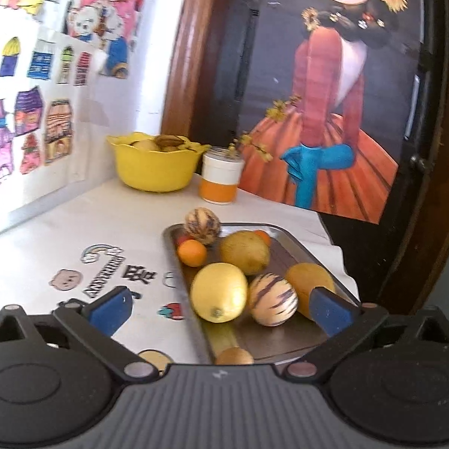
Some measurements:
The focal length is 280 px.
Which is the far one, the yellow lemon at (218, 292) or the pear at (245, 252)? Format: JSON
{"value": "pear"}
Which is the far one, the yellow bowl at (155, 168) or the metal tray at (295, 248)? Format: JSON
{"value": "yellow bowl"}
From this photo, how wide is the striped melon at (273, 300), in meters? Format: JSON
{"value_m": 0.048}
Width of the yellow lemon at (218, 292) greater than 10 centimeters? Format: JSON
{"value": false}
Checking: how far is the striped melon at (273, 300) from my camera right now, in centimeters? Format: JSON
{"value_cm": 24.6}
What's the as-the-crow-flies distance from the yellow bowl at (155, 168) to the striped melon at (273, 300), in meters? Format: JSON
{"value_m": 0.355}
